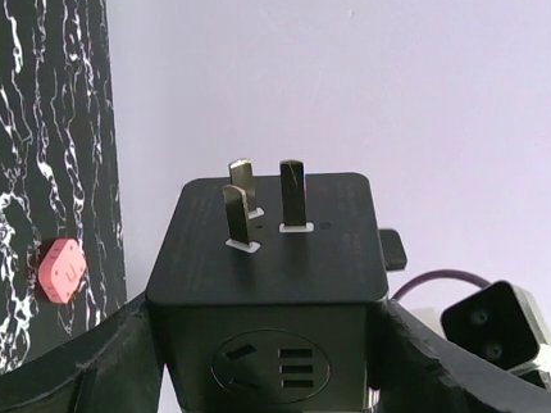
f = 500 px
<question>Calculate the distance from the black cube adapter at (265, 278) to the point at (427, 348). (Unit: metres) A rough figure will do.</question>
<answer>The distance is about 0.04 metres.</answer>
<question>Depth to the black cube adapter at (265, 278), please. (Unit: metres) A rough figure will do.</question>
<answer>The black cube adapter at (265, 278) sits about 0.12 metres away.</answer>
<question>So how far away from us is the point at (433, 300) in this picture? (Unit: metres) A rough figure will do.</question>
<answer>Maybe 0.76 metres.</answer>
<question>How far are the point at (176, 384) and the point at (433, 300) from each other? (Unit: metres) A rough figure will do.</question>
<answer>It comes to 0.68 metres.</answer>
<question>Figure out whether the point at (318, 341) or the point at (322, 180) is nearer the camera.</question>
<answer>It's the point at (318, 341).</answer>
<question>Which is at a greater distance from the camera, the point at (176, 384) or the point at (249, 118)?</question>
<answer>The more distant is the point at (249, 118).</answer>
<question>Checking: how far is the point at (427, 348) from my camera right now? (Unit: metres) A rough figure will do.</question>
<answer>0.10 metres, roughly.</answer>
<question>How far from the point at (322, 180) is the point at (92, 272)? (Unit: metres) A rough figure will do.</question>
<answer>approx 0.57 metres</answer>
